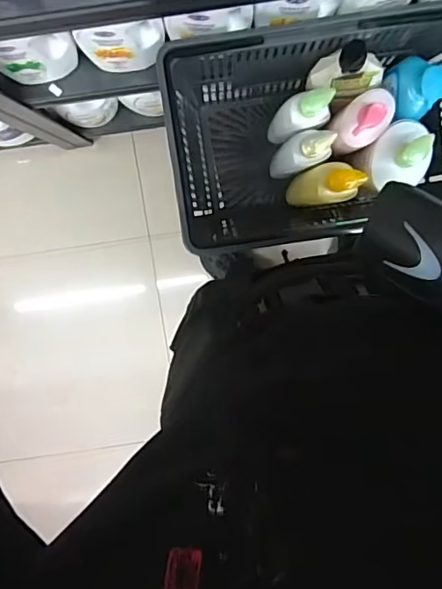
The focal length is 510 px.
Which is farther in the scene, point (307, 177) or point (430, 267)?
point (307, 177)

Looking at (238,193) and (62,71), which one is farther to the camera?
(238,193)

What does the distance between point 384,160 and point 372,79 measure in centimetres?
13.4

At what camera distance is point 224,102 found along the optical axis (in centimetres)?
100.2

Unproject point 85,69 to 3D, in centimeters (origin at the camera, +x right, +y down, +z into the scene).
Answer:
(-23.6, -39.2, 87.2)

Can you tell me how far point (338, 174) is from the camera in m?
0.80

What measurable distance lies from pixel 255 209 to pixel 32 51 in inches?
19.76

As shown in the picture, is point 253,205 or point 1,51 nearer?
point 1,51

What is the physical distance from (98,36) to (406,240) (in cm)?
61.0

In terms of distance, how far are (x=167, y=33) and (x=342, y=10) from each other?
0.28 meters

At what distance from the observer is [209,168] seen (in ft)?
3.33

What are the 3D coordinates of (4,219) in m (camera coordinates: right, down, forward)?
(-0.656, -0.231, 1.533)

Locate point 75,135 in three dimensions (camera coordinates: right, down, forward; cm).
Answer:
(-36.3, -39.8, 125.8)

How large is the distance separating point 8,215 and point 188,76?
86.9 centimetres

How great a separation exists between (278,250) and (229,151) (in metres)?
0.38

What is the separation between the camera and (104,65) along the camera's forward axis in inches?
33.29

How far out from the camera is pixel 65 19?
1.962ft

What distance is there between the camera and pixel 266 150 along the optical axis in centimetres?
101.8

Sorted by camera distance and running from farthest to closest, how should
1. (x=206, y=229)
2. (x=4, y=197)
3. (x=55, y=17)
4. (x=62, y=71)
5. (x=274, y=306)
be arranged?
1. (x=4, y=197)
2. (x=206, y=229)
3. (x=62, y=71)
4. (x=55, y=17)
5. (x=274, y=306)

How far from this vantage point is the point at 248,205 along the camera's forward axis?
3.454ft

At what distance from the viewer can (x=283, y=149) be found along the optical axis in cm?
90.0

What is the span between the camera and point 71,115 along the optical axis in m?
1.14

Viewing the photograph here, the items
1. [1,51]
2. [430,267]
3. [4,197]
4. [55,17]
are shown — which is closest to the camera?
[430,267]
